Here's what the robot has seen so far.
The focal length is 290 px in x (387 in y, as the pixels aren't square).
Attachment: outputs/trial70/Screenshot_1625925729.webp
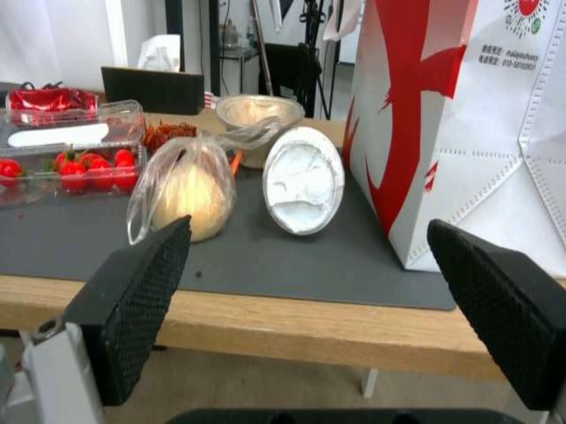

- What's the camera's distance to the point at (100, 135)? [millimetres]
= 457
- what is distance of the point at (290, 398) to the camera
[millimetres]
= 1055
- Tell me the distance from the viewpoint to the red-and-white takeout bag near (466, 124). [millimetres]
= 244
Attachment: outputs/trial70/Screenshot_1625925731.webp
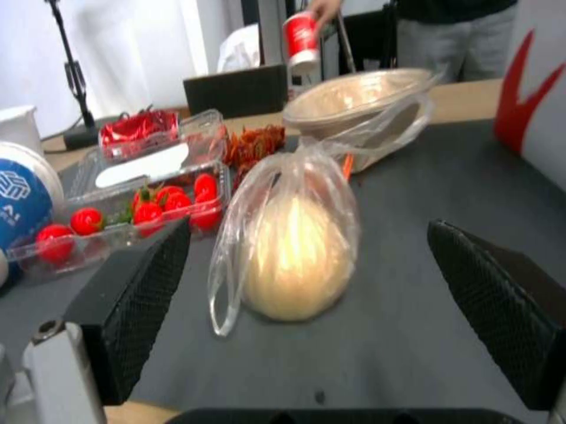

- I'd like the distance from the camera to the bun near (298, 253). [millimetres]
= 180
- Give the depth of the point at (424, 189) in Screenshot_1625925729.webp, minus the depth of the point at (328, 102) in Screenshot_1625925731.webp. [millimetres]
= -143
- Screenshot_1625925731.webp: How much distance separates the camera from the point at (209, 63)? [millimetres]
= 745
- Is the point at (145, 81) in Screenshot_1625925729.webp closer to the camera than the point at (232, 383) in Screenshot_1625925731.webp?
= No
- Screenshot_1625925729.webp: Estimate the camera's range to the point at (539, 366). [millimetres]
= 70
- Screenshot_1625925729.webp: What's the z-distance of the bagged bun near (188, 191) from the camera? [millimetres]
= 291
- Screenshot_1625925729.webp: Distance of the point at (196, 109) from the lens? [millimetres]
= 746
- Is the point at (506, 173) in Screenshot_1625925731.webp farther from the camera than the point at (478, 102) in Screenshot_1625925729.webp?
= Yes
